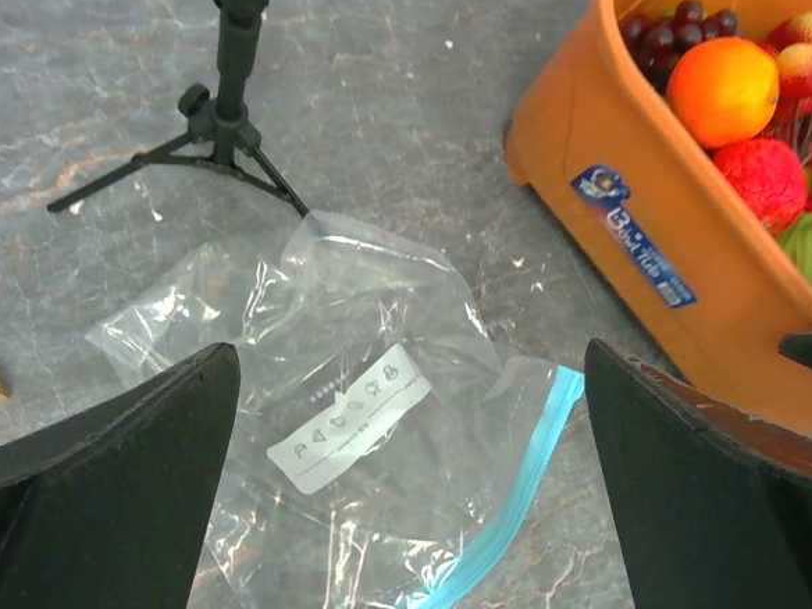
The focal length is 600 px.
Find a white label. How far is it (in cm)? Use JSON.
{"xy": [314, 455], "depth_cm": 38.2}
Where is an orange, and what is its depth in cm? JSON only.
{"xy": [725, 79], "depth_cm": 40.0}
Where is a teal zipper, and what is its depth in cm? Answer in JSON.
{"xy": [483, 554], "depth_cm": 34.7}
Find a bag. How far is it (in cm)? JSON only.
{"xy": [401, 421], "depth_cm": 40.9}
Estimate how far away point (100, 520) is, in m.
0.08
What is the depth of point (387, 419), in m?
0.40
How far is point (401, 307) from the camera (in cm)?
43.2
